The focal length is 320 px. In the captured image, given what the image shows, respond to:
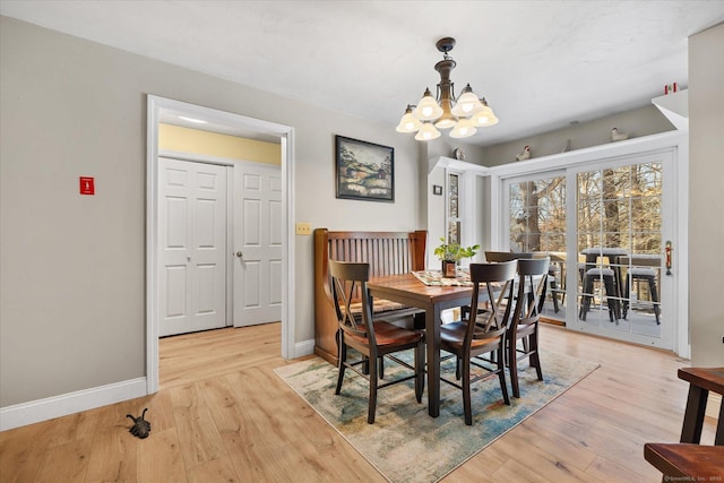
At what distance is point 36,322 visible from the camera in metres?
1.97

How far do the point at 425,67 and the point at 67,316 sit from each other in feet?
10.0

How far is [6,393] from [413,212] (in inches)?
145

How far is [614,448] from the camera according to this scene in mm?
1691

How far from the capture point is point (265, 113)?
9.36 feet

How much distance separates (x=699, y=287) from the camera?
2076 mm

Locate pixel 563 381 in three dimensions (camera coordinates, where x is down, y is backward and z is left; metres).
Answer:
(1.08, -2.46, -1.56)

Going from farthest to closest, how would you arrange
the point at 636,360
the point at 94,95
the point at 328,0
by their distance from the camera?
the point at 636,360 > the point at 94,95 > the point at 328,0

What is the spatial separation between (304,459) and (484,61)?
2.86m

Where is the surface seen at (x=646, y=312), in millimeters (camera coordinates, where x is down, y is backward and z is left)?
(730, -3258, -2915)

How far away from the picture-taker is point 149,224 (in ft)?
7.57

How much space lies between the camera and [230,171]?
13.3 ft

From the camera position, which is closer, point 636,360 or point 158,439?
point 158,439

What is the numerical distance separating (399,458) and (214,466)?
928 millimetres

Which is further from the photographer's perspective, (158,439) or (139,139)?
(139,139)

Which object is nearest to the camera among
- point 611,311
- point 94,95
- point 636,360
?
point 94,95

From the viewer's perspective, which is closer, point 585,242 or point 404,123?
point 404,123

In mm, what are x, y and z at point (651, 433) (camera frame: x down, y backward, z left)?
(1089, -1801, -1637)

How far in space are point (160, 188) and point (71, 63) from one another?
5.57ft

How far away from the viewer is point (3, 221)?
6.18 ft

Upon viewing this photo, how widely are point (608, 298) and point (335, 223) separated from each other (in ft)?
10.3

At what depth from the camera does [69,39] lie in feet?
6.75

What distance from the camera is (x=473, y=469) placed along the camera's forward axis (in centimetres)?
154
